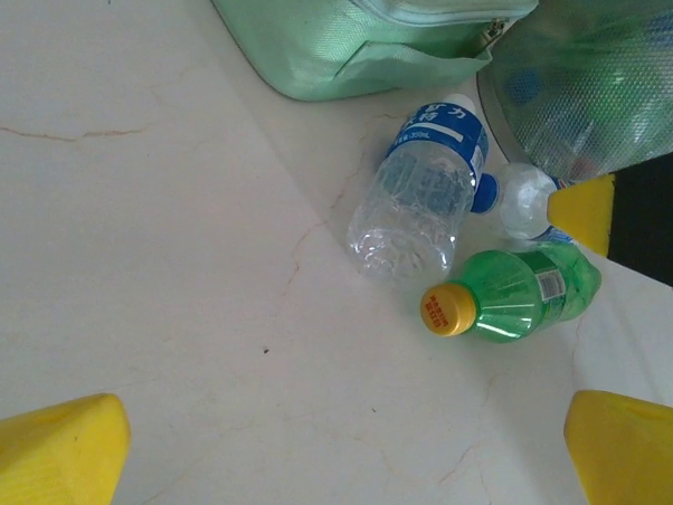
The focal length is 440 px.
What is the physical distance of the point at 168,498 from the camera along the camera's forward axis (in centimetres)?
17.4

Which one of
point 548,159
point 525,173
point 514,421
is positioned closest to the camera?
point 514,421

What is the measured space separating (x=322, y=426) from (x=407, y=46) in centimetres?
22.8

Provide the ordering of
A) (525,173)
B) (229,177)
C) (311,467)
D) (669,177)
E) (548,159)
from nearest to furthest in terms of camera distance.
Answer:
(669,177)
(311,467)
(229,177)
(525,173)
(548,159)

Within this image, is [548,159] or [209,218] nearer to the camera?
[209,218]

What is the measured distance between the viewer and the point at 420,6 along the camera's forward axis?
0.241 m

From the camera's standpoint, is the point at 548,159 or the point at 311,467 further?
the point at 548,159

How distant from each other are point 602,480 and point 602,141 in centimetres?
36.4

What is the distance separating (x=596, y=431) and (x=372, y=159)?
0.825 feet

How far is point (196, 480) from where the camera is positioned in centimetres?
18.2

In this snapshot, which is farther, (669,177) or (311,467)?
(311,467)

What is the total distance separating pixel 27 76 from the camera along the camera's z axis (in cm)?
19.9

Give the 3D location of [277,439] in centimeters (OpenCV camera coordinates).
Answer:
(-2.8, 8.8, 20.7)

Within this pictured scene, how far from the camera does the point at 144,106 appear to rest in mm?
227

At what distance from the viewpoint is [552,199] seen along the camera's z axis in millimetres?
202

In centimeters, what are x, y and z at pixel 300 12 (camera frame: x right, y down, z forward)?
(-2.0, -13.0, 23.7)

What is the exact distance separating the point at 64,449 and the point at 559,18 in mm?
468

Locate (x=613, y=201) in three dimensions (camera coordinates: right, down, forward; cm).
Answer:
(11.0, -2.0, 17.2)

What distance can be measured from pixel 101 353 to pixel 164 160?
0.325ft

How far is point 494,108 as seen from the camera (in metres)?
0.422

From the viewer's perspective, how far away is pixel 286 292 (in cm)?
23.7

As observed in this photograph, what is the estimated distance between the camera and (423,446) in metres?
0.253

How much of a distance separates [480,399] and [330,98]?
8.95 inches
